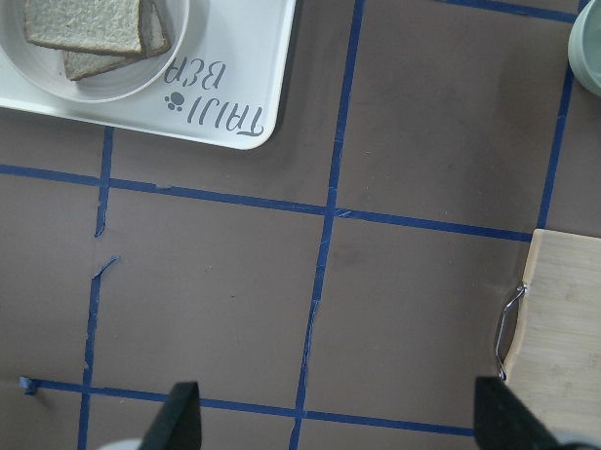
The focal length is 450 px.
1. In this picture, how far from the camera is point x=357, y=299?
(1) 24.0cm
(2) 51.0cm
2
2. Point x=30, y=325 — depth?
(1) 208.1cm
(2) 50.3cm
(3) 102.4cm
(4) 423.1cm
2
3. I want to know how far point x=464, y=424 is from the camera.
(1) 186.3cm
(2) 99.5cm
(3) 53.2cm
3
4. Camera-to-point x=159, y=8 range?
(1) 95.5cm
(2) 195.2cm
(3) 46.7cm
3
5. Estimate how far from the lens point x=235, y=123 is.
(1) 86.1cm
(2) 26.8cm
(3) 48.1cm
3
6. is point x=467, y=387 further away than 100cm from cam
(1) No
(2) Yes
1
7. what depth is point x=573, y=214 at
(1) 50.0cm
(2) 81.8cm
1
